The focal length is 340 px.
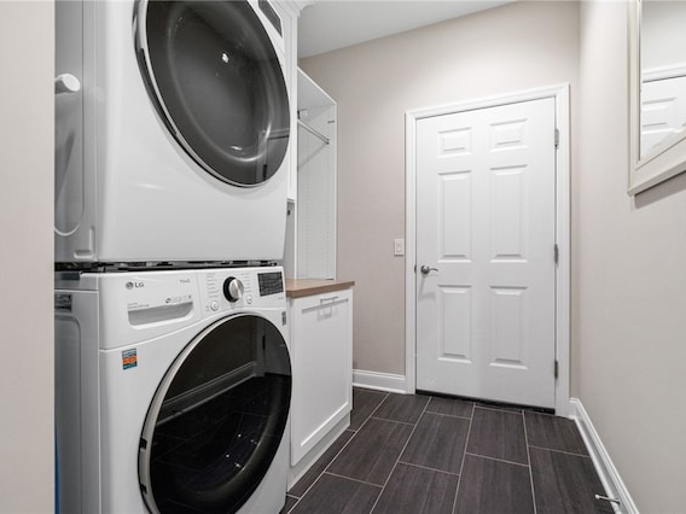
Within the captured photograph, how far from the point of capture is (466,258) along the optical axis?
225 cm

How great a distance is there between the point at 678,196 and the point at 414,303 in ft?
5.49

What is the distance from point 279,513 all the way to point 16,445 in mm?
978

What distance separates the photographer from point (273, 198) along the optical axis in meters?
1.19

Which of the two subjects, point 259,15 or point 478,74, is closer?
point 259,15

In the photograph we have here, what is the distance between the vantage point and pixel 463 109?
2256mm

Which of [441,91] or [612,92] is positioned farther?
[441,91]

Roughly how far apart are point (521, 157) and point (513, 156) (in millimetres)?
44

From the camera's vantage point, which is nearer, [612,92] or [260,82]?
[260,82]

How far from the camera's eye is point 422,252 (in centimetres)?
238

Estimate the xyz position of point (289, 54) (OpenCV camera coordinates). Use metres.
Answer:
(-0.27, -1.03, 1.74)

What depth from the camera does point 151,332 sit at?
2.59 feet

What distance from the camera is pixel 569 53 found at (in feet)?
6.58

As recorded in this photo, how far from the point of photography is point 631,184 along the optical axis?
3.75 feet

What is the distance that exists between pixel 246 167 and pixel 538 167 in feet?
6.10

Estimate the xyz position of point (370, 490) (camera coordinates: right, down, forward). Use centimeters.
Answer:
(12, 97, 139)

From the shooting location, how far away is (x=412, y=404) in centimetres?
221

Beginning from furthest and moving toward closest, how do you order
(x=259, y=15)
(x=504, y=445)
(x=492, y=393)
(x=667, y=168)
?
(x=492, y=393) > (x=504, y=445) > (x=259, y=15) > (x=667, y=168)

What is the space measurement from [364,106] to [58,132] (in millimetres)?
2149

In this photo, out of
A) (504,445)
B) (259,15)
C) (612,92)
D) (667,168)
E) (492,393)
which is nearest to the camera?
(667,168)

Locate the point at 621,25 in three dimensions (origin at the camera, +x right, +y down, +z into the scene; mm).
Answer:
(1110, -920, 1282)

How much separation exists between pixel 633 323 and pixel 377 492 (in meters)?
1.16

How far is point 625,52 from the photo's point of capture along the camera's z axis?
48.5 inches
